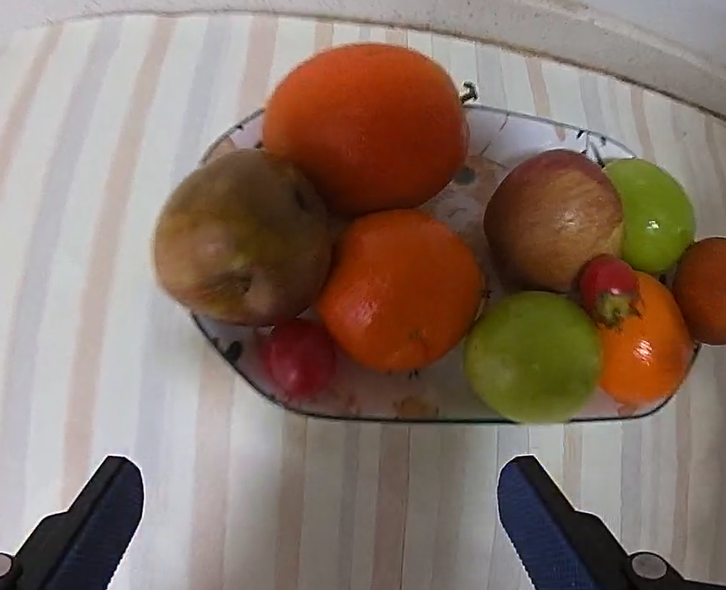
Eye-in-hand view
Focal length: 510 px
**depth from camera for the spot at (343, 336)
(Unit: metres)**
0.212 meters

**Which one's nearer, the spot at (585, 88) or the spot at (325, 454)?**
the spot at (325, 454)

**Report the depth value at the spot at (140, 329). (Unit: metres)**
0.257 meters

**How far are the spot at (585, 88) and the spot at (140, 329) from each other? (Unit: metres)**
0.318 meters

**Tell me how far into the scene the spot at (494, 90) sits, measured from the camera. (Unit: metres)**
0.307 meters

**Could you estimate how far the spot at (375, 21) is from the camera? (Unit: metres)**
0.268 meters

